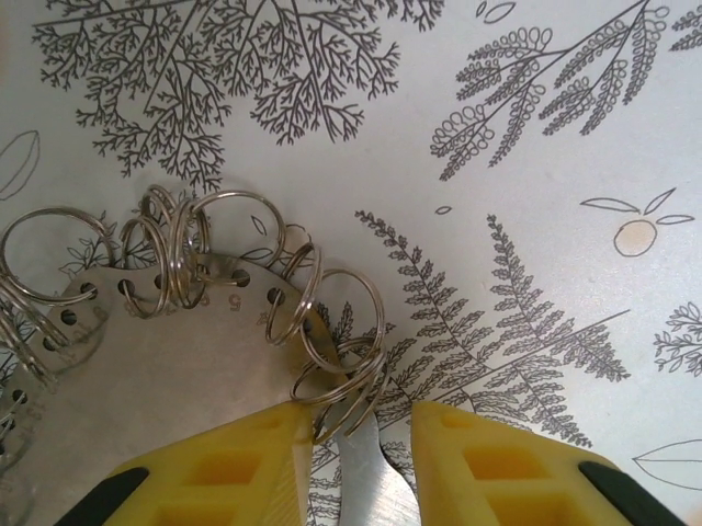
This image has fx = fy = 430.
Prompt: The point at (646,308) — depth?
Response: 3.7 inches

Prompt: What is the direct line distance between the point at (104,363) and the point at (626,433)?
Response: 5.1 inches

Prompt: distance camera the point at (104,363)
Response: 4.3 inches

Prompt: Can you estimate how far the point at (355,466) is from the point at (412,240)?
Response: 2.4 inches

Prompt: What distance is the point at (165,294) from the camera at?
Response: 4.0 inches

